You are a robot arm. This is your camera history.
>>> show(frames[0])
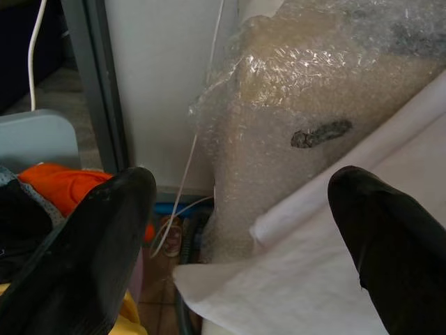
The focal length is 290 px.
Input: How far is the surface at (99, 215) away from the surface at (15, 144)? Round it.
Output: ~0.41 meters
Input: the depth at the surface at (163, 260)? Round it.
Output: ~0.95 meters
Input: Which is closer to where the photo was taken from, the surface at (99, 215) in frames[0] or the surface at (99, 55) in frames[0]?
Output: the surface at (99, 215) in frames[0]
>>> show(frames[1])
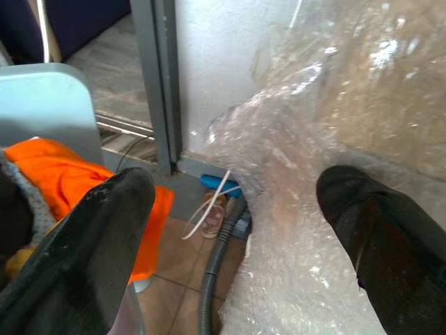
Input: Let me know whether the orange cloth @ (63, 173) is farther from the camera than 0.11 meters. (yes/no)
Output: yes
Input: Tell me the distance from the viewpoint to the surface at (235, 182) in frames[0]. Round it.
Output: ~0.32 meters
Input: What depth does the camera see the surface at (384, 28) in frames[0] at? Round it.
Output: ~0.23 meters
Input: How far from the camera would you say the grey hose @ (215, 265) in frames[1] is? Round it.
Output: ~0.80 meters
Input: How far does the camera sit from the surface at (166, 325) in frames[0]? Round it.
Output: ~0.85 meters
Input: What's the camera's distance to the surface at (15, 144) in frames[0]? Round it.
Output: ~0.39 meters
